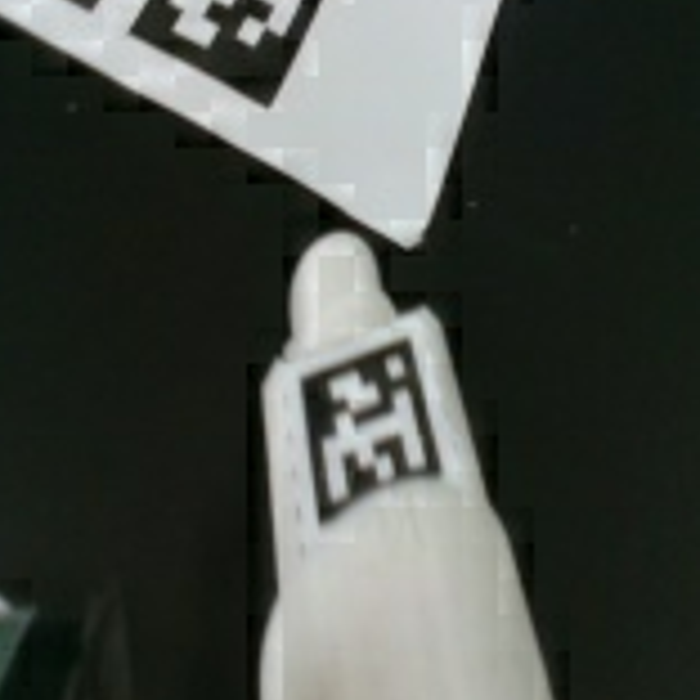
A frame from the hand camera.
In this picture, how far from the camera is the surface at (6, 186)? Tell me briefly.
The depth of the surface at (6, 186) is 0.188m.
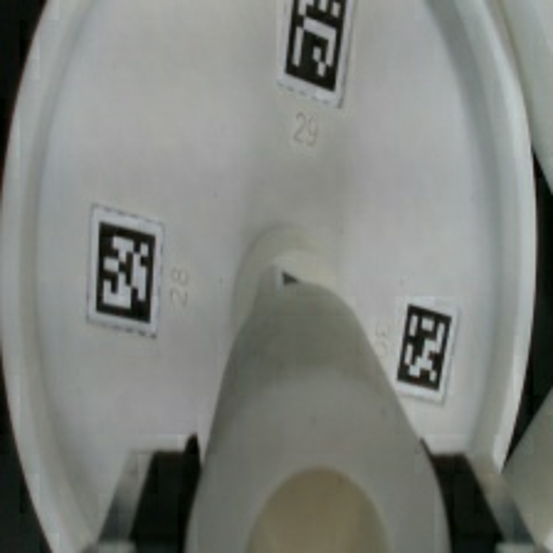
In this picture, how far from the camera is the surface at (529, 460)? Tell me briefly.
The depth of the surface at (529, 460) is 0.185m.
